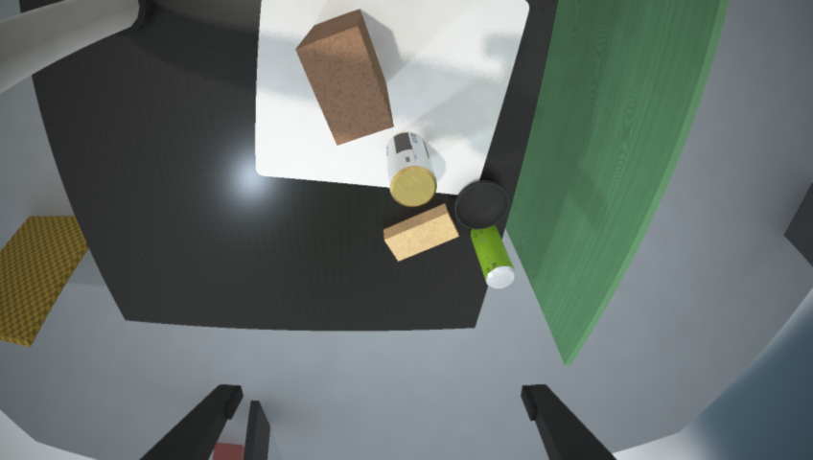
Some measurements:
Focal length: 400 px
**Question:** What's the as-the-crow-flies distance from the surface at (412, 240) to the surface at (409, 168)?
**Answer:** 22 cm

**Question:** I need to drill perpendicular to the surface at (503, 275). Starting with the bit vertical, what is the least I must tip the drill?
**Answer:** 0°

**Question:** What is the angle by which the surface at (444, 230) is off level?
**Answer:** 0°

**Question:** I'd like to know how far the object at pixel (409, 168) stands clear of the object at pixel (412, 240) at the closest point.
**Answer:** 10 cm

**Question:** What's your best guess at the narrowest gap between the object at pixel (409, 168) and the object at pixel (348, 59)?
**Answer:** 8 cm

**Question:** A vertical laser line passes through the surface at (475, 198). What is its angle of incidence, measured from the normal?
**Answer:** 0°

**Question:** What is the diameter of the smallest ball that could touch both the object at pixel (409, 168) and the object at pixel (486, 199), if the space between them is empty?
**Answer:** 9 cm

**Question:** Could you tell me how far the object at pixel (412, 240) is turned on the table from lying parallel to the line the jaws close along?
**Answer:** 24°

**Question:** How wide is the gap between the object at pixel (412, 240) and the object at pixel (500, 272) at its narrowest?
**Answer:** 3 cm

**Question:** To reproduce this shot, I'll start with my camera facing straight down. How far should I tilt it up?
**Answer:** 38°

